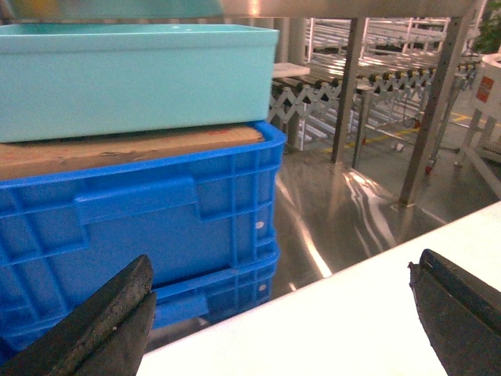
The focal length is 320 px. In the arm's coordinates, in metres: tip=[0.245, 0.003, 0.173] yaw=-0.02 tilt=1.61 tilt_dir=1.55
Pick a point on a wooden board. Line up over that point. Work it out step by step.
Wooden board: at (133, 153)
Going straight down, the gripper lands: below the picture
Gap right in the picture: about -0.140 m
Gap up in the picture: about 0.238 m
Picture right, in the arm's axes = (cos(yaw), sin(yaw)) = (cos(-0.02), sin(-0.02)) = (1.000, -0.020)
Picture up, in the arm's axes = (-sin(yaw), cos(yaw)) = (0.020, 1.000)
Move = gap right * picture right + gap up * picture up = -0.140 * (1.000, -0.020) + 0.238 * (0.020, 1.000) = (-0.135, 0.241) m
New position = tip + move = (0.245, 0.003) + (-0.135, 0.241) = (0.110, 0.244) m
Distance to move = sqrt((-0.135)^2 + 0.241^2) = 0.276 m
Already lined up (within 0.02 m)? 0.276 >= 0.02, so no
